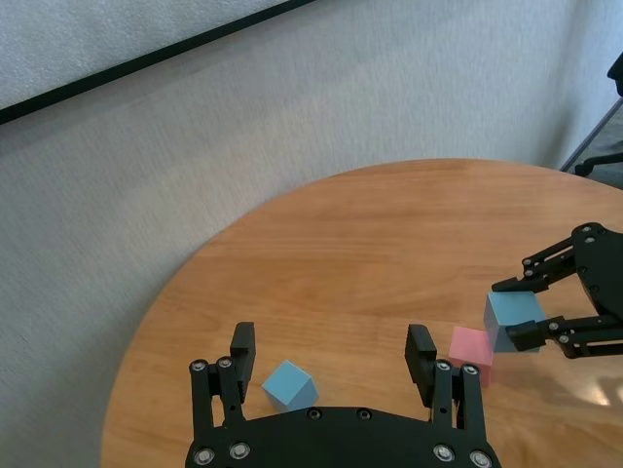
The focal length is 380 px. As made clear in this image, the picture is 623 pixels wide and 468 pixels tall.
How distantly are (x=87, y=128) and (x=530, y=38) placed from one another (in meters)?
1.167

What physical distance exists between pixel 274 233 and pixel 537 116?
3.916 ft

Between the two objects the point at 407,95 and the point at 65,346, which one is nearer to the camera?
the point at 65,346

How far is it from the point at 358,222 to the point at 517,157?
1.037m

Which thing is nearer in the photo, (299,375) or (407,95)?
(299,375)

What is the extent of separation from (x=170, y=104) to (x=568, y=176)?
493mm

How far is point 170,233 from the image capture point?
50.8 centimetres

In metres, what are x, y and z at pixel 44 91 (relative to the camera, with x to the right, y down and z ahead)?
(-0.242, -0.135, 0.348)

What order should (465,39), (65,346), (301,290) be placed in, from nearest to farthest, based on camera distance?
(301,290)
(65,346)
(465,39)

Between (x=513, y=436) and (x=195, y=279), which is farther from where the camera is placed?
(x=195, y=279)

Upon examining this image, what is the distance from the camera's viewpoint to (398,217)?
48.3 cm

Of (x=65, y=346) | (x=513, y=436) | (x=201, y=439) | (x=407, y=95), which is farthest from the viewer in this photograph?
(x=407, y=95)

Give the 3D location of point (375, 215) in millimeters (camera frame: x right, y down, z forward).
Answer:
(89, -29, 499)

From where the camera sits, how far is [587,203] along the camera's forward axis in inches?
16.59

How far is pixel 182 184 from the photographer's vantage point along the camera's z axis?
0.497 meters

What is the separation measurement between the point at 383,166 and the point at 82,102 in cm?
40.5

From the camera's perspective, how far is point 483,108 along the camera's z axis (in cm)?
99.8

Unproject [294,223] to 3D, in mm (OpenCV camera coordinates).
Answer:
(-17, -20, 529)

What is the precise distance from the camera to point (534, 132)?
1315 mm

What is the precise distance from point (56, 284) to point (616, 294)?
1.665ft

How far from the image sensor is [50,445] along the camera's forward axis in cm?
47.9

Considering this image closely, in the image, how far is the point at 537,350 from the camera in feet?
0.834

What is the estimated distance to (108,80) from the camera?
38.3 centimetres
